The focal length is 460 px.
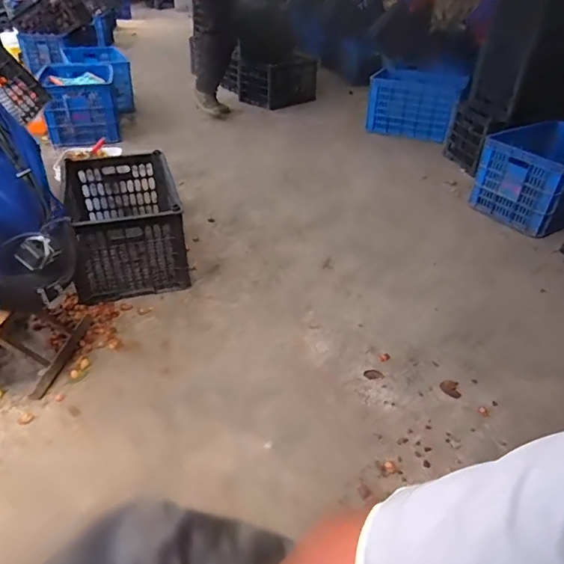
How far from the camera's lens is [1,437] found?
3.402ft

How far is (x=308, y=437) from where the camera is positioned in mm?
1057

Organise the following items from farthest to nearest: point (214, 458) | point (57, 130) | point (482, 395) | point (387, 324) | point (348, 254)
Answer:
point (57, 130), point (348, 254), point (387, 324), point (482, 395), point (214, 458)

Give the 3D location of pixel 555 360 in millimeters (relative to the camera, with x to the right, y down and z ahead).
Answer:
(801, 231, 1350)

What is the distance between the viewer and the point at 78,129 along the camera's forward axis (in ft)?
8.512

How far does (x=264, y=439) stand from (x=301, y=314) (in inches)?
18.72

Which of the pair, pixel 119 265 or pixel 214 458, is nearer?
pixel 214 458

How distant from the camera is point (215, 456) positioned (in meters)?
1.026

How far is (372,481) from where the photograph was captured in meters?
0.977

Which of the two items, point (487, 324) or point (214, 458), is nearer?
point (214, 458)

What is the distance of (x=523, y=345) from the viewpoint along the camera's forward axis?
4.556 ft

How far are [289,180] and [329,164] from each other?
0.249 m

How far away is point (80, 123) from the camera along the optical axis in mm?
2587

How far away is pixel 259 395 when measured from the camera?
45.89 inches

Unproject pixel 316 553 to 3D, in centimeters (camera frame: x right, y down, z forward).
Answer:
(2.0, 16.0, 27.1)

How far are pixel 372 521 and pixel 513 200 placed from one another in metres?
2.065

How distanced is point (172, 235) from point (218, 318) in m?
0.292

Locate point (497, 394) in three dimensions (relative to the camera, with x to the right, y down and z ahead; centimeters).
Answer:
(56.7, 29.6, 121.1)

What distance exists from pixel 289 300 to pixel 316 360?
284mm

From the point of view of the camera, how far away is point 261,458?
1.019 meters

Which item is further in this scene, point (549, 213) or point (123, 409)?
point (549, 213)

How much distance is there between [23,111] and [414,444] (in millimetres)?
1847

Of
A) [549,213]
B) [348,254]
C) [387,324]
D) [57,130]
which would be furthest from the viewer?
[57,130]
